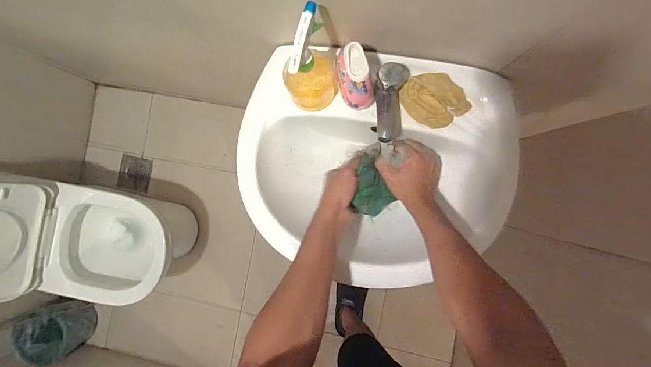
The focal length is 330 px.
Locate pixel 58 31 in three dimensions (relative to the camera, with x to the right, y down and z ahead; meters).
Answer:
(-1.166, -0.661, 1.374)

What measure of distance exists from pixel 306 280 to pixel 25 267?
113.7 cm

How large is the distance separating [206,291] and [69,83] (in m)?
1.180

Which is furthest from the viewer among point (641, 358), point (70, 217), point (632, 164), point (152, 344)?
point (152, 344)

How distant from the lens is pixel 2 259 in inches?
39.06

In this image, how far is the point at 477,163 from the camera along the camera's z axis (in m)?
0.603

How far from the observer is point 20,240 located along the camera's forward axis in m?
1.028

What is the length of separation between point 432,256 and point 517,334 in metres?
0.153

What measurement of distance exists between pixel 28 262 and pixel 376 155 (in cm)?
121.4

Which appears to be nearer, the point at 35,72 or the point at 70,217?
the point at 70,217

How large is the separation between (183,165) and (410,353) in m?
1.293

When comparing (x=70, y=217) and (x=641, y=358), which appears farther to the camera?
(x=70, y=217)

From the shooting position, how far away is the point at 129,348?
59.61 inches

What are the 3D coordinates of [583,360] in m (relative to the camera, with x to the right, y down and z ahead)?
(0.473, 0.324, 0.637)

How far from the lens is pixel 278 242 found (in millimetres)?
623

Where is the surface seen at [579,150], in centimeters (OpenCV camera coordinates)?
(58.7, -7.8, 79.2)

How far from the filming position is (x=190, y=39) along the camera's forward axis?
147.8 centimetres

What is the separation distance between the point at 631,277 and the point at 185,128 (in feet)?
5.246

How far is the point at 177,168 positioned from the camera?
1554 mm

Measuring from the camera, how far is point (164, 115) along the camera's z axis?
1559 millimetres

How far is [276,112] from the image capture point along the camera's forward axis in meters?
0.625

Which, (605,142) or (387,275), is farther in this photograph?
(605,142)

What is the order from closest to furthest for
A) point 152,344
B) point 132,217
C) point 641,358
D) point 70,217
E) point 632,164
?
point 641,358, point 632,164, point 70,217, point 132,217, point 152,344
